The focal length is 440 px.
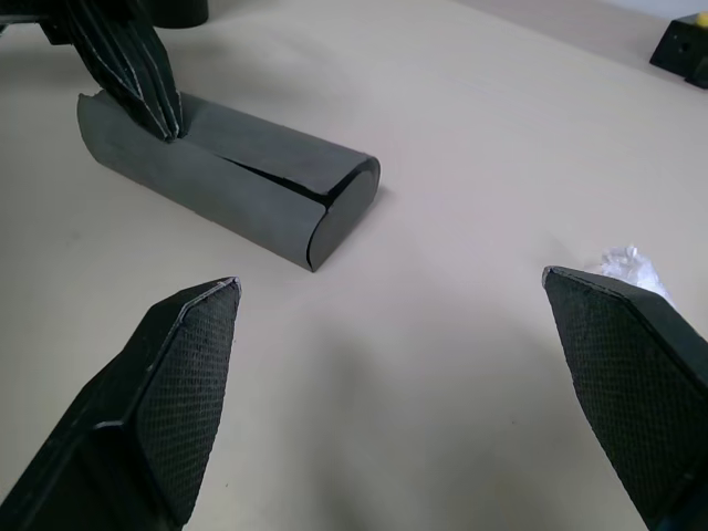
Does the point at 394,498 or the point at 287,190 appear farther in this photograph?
the point at 287,190

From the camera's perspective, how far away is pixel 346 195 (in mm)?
209

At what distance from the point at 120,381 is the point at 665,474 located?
78 mm

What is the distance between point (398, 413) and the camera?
0.16 m

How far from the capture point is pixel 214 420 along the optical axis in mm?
81

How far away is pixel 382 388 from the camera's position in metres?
0.17

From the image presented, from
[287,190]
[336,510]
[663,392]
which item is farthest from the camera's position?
[287,190]

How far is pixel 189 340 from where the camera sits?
0.240ft

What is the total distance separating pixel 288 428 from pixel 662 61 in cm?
50.8

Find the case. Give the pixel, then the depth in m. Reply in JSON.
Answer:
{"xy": [254, 177], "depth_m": 0.207}

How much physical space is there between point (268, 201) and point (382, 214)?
69 mm

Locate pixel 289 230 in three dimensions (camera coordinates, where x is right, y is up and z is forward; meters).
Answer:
(-0.028, 0.014, 0.202)

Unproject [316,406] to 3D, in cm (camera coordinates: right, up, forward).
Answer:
(-1.2, -5.3, 15.8)

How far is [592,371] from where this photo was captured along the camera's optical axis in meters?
0.08

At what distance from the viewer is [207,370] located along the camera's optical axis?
0.261 feet

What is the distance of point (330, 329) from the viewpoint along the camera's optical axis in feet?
0.61

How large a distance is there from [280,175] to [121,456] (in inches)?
6.47

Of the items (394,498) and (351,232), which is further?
(351,232)
